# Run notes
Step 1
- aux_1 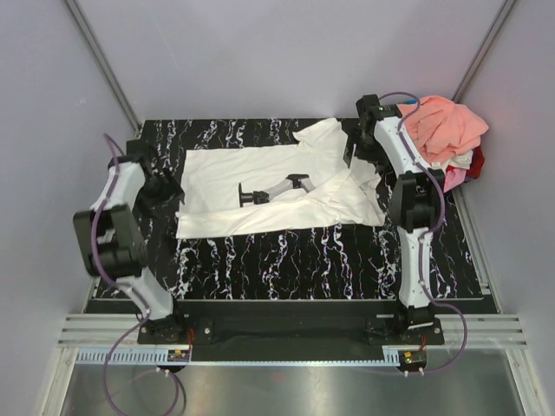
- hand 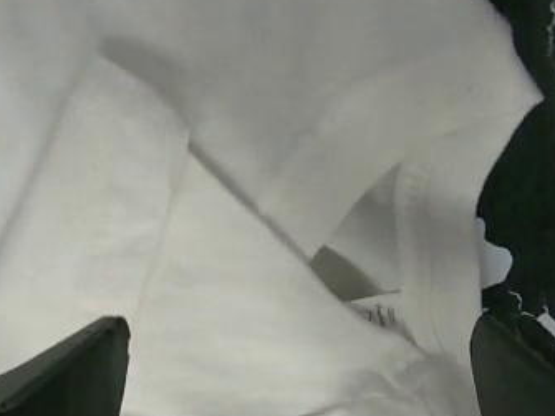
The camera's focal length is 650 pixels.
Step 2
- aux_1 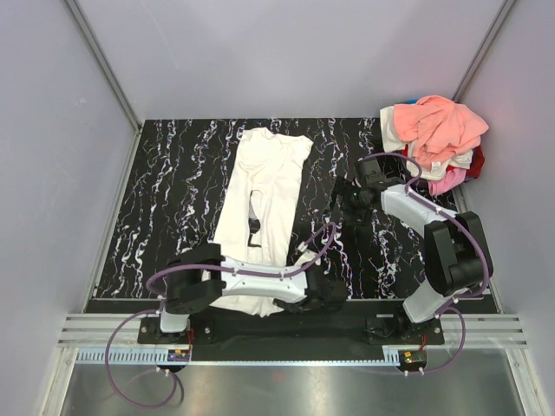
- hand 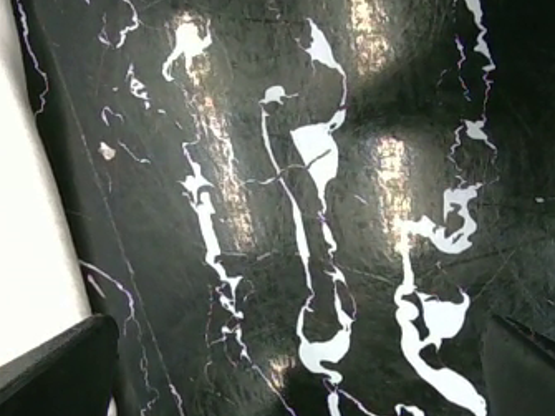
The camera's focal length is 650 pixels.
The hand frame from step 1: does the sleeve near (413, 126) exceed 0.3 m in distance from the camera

nope

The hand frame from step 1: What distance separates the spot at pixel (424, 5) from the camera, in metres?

0.188 m

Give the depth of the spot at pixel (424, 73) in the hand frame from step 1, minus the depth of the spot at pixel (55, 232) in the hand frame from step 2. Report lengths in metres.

-0.053 m

